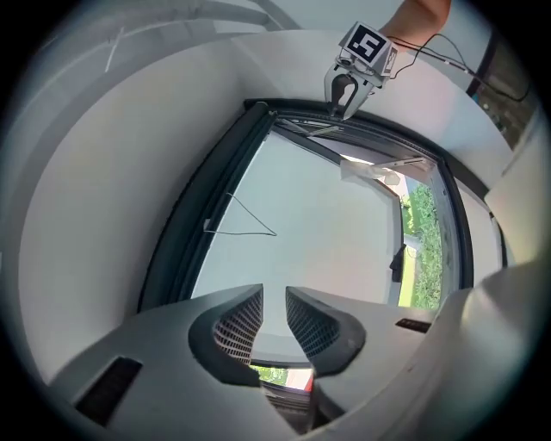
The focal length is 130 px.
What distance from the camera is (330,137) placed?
472mm

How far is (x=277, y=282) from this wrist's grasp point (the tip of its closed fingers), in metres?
0.280

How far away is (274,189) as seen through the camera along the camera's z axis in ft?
1.462

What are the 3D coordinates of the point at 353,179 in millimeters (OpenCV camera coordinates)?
(353, -182, 526)

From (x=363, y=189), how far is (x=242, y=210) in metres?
0.554

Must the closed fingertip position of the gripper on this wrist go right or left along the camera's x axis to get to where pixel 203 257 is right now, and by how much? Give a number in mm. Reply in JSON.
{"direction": "left", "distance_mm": 166}

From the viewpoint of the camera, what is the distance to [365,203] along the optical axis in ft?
1.701

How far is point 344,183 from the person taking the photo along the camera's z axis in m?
0.523

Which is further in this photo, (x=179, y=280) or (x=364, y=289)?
(x=364, y=289)

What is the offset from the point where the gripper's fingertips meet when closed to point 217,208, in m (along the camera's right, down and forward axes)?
(-0.141, -0.080, 0.170)

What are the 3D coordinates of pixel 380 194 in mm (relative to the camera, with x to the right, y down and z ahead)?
(551, -134, 566)

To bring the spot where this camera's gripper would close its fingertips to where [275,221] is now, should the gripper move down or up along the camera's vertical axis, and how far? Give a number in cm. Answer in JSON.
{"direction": "up", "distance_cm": 4.7}

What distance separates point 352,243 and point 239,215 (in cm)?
41.9

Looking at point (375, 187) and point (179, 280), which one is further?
point (375, 187)

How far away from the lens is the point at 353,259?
42.9cm

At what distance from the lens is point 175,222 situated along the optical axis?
239mm

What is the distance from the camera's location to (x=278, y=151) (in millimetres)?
501

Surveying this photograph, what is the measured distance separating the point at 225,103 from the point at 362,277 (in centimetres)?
81.4

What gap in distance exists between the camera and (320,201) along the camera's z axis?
46.9 centimetres

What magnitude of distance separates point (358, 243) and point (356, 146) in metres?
0.412

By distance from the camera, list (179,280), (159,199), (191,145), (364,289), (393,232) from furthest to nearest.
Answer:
(393,232)
(364,289)
(191,145)
(159,199)
(179,280)

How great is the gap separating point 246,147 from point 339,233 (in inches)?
16.79

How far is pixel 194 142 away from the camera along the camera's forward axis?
0.307 m

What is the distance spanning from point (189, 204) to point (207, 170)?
97mm

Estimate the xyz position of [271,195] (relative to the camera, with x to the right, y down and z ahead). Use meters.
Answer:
(-0.014, -0.081, 0.436)

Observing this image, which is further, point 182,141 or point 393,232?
point 393,232

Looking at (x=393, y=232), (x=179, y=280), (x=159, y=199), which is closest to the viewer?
(x=179, y=280)
